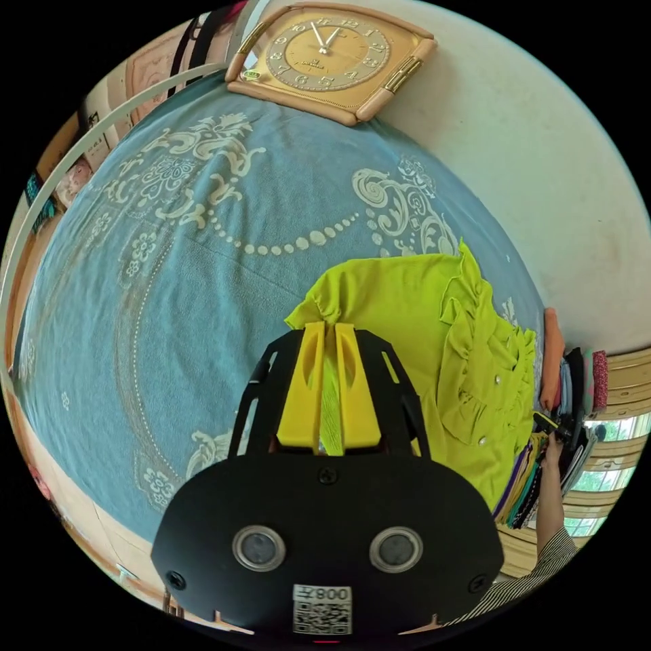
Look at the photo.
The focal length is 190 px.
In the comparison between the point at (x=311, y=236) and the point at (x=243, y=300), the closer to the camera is the point at (x=243, y=300).
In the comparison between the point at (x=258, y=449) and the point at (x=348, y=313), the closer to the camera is the point at (x=258, y=449).
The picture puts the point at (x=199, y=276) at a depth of 14.6 cm.
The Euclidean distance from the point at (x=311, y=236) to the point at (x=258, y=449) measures 19.1 cm.
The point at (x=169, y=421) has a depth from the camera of 12.4 cm.
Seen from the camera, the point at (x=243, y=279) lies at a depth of 16.0 cm.
